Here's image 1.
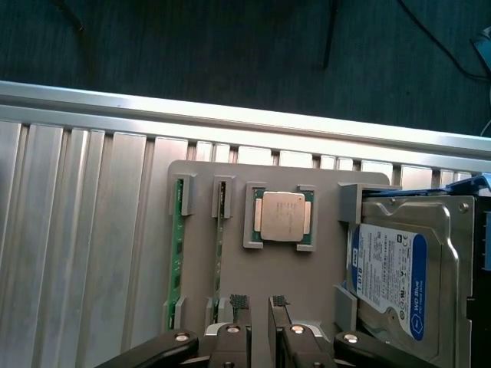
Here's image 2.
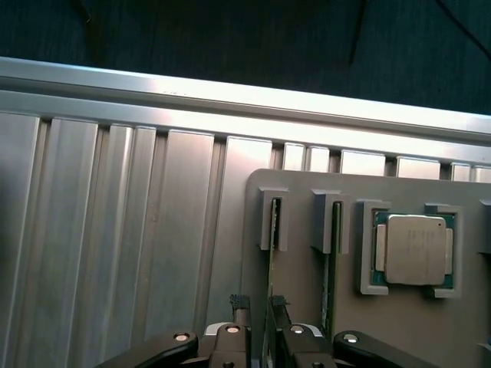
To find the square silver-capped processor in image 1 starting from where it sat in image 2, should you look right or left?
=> left
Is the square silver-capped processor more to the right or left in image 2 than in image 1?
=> right
